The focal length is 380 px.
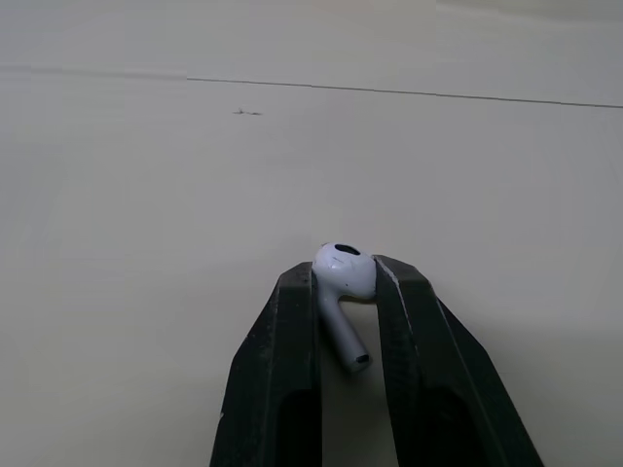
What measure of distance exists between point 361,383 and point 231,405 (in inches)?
1.39

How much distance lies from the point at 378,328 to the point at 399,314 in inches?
0.75

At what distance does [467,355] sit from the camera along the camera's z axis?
0.209ft

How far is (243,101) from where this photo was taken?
0.157m

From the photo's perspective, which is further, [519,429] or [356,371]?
[356,371]

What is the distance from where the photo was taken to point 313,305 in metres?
0.077

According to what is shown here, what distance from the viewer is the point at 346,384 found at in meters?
0.085

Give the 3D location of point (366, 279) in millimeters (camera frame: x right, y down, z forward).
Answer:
(13, 11, 94)

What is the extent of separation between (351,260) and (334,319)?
0.050ft

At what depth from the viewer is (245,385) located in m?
0.062

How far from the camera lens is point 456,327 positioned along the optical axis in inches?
2.67

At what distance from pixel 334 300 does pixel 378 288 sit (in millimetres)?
11

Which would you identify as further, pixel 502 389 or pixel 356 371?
pixel 356 371

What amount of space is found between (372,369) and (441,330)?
2.5cm

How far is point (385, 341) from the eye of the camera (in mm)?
82

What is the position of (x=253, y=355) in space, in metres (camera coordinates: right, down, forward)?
(-0.010, 0.021, 0.066)

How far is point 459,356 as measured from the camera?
0.063 meters

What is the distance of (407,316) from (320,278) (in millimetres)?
29

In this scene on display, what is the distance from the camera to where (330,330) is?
3.50 inches

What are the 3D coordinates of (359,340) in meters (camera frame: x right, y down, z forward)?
(0.010, 0.023, 0.085)
